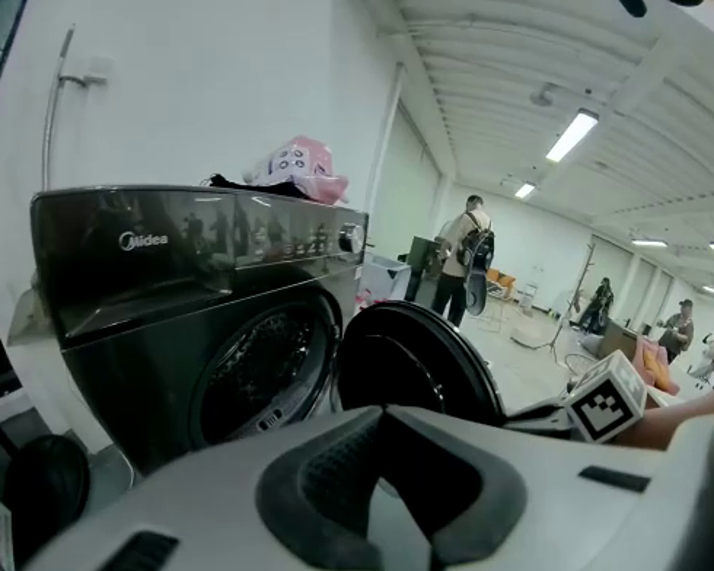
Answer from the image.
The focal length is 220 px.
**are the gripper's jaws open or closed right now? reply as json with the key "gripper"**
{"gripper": "open"}

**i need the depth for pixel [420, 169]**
3.38m

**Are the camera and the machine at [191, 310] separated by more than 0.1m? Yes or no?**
Yes

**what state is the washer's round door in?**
swung open

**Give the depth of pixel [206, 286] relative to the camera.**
0.23m

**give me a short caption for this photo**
gripper in front of a midea washing machine

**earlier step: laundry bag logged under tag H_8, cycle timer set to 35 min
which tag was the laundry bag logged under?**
H_8

